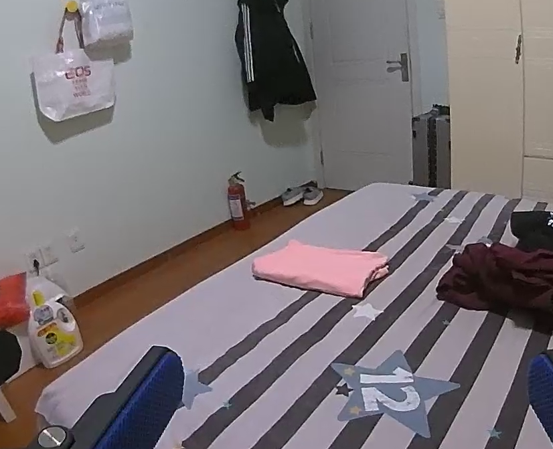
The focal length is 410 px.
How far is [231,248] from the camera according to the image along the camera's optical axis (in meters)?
2.435

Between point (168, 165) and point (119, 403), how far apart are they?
2.334 metres

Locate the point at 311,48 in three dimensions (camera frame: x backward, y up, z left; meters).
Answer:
(-2.928, 1.328, -0.225)

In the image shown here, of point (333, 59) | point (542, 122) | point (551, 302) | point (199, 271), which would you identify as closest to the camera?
point (551, 302)

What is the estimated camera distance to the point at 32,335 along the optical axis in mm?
1433

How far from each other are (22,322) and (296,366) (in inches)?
51.88

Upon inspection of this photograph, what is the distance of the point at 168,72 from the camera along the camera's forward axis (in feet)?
7.177

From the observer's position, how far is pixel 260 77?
2.509 m

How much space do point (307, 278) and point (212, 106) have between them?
1800mm

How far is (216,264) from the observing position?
2271 millimetres

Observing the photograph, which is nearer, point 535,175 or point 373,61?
point 535,175

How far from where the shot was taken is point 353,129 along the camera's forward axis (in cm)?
293.7

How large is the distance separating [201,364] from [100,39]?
1.634 m

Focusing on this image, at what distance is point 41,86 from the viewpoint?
1.594 metres

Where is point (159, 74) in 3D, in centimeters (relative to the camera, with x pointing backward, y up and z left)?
(-214.3, 82.1, 67.5)

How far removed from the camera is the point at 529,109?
164.7 centimetres

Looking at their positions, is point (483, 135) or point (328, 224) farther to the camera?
point (483, 135)

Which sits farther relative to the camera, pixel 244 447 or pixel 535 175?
pixel 535 175

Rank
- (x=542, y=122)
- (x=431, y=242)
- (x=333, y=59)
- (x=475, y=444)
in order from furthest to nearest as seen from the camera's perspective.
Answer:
1. (x=333, y=59)
2. (x=542, y=122)
3. (x=431, y=242)
4. (x=475, y=444)

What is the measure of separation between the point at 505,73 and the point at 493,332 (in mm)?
1517

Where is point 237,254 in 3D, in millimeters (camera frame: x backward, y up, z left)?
(-2359, -170, 225)

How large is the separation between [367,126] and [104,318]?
2.122 m

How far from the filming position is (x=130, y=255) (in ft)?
7.215
